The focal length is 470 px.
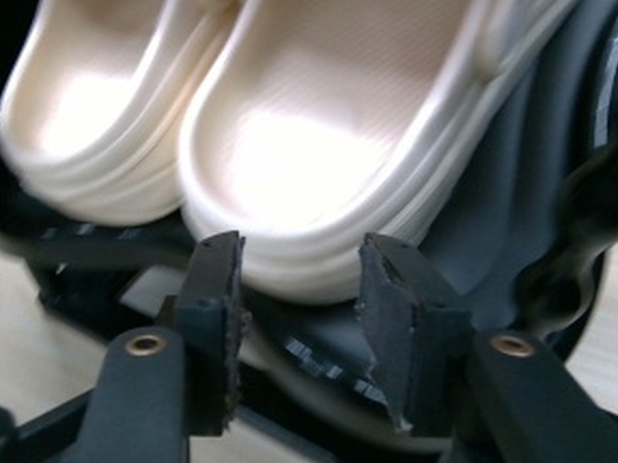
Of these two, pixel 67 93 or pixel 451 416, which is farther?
pixel 67 93

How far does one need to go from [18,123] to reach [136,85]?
55 mm

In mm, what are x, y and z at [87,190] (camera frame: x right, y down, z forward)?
(-84, -15, 169)

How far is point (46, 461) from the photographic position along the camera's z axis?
0.203ft

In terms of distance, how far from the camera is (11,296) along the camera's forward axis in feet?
0.99

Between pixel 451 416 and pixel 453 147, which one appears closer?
pixel 451 416

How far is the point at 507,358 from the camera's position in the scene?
7.4cm

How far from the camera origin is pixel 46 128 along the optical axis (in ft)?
0.60

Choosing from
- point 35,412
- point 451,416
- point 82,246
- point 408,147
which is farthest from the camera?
point 35,412

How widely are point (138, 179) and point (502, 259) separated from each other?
0.14 meters

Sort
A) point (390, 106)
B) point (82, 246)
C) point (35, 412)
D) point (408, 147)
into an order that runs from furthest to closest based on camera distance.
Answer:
point (35, 412)
point (82, 246)
point (390, 106)
point (408, 147)

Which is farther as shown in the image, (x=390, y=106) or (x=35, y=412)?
(x=35, y=412)

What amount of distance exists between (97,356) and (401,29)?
240mm

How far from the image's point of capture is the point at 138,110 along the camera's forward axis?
166mm

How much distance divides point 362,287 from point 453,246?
69 mm

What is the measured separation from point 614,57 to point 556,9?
1.19 inches

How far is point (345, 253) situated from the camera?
14.8cm

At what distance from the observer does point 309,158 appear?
0.530ft

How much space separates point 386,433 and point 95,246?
0.444ft

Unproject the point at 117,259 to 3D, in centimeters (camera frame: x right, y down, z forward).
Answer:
(-8.3, 1.2, 19.6)

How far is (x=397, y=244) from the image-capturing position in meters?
0.11

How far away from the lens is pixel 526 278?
122 mm

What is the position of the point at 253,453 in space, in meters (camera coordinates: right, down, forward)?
(-0.028, 0.112, 0.232)
